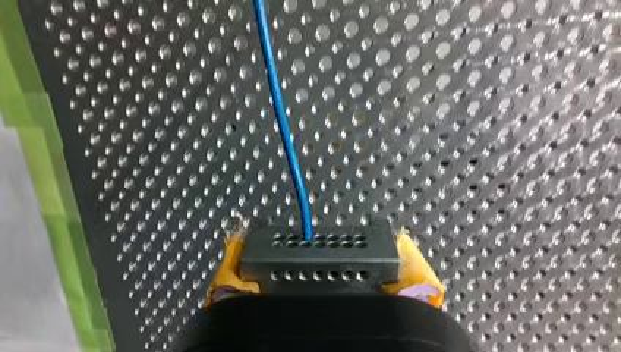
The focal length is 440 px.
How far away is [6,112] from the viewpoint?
1.237 feet

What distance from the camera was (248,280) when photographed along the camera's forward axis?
0.377 feet

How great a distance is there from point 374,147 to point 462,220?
3.48 inches

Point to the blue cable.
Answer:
(287, 132)

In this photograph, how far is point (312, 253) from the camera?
0.114 meters

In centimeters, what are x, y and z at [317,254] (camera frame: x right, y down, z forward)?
(0.1, 1.7, 11.4)

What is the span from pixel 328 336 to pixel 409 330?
1.4 cm

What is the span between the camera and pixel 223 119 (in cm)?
34.3

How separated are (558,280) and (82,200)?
0.404 meters

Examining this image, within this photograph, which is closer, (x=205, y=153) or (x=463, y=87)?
(x=463, y=87)

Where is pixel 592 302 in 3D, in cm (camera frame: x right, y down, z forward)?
(21.7, 8.9, 34.3)

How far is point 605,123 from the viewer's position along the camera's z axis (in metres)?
0.294

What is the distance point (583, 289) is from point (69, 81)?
1.429 ft

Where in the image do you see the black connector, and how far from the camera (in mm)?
[320, 266], 112 mm

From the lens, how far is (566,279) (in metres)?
0.340

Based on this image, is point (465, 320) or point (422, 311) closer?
point (422, 311)

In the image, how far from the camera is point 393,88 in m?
0.311

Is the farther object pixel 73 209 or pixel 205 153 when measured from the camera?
pixel 73 209

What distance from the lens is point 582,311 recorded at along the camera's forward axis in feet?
1.141
